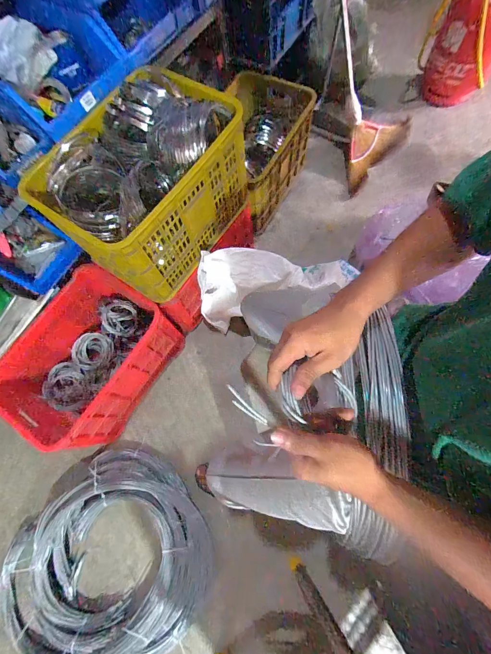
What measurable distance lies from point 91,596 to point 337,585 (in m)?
0.809

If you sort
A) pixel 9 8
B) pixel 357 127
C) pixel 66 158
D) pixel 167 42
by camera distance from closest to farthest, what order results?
pixel 66 158
pixel 9 8
pixel 167 42
pixel 357 127

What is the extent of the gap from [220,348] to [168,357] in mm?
217

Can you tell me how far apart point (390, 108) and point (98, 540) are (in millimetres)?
2317

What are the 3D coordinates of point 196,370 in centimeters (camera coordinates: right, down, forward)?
(-19.7, 17.6, 116.5)

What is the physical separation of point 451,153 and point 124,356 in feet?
6.638

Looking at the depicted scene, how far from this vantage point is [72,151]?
0.710 metres

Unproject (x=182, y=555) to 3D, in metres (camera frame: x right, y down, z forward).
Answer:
(-0.206, 0.752, 0.945)

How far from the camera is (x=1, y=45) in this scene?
711 millimetres

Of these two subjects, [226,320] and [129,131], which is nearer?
[129,131]

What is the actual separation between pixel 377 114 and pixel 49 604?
2.431 meters

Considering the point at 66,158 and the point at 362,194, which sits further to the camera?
the point at 362,194

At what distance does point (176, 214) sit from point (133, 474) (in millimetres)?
894

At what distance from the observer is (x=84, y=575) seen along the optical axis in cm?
96.8

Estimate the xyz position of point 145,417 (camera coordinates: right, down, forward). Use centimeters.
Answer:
(-38.0, 34.2, 109.2)

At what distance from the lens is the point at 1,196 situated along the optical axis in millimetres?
735

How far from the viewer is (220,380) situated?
118.1 centimetres

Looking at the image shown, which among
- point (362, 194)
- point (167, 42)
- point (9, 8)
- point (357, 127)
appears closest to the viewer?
point (9, 8)

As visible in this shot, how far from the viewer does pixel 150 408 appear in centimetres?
109.5

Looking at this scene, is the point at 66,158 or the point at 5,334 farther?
the point at 5,334

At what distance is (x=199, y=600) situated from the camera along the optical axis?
91.8cm

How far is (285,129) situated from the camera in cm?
134.9

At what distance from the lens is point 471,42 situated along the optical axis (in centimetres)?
129.5
